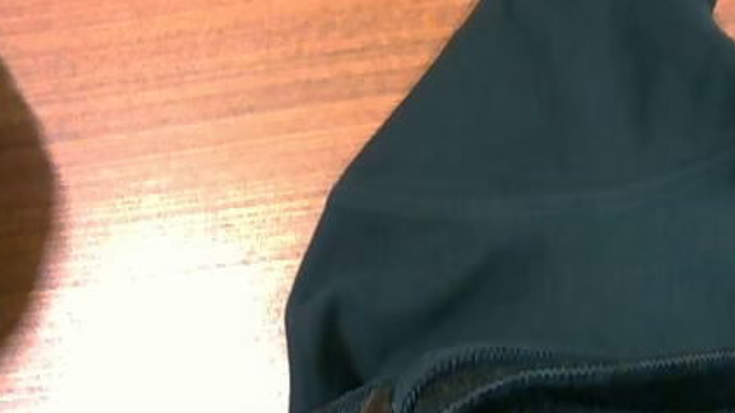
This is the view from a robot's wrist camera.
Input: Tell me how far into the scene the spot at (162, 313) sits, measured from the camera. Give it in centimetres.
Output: about 24.1 centimetres
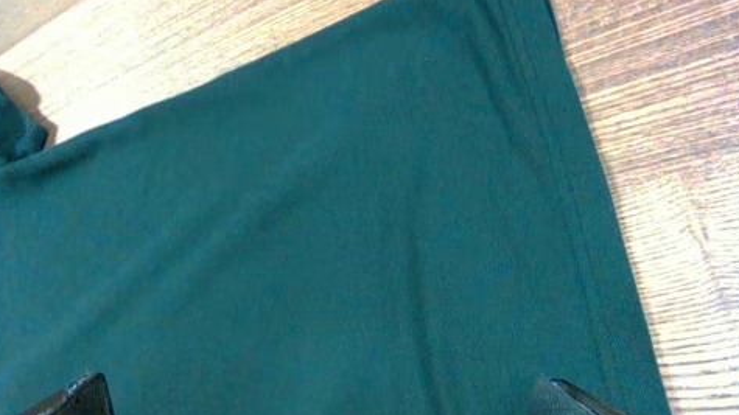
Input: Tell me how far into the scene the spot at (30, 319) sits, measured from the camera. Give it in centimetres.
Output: about 33.2 centimetres
